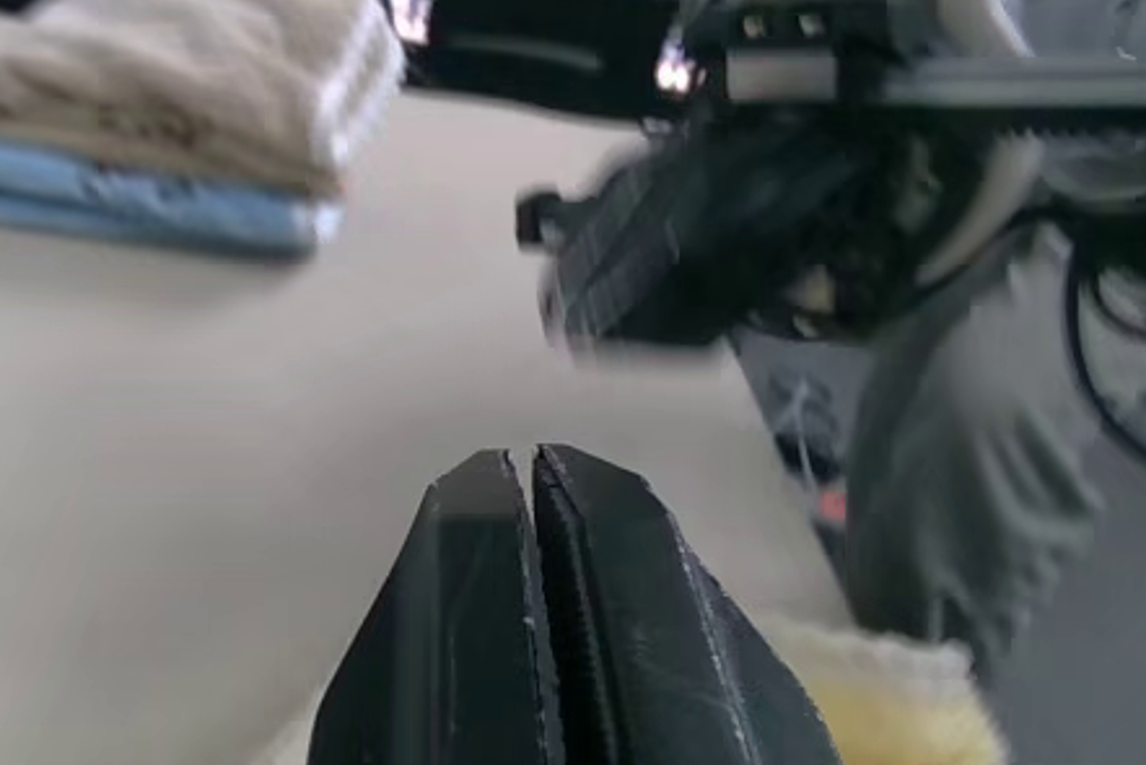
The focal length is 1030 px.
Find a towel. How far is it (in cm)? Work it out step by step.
Position in the image: (180, 58)
Opposite edges: (23, 28), (387, 102)
Size in the image = √((387 - 23)² + (102 - 28)²) = 371 px
Physical size ≈ 15.0 cm
Distance from the camera = focal length · physical size / size in the image = 1030 · 15.0 / 371 = 41.6 cm
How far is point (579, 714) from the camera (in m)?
0.064
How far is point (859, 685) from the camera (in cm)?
17.9
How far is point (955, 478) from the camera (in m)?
0.846
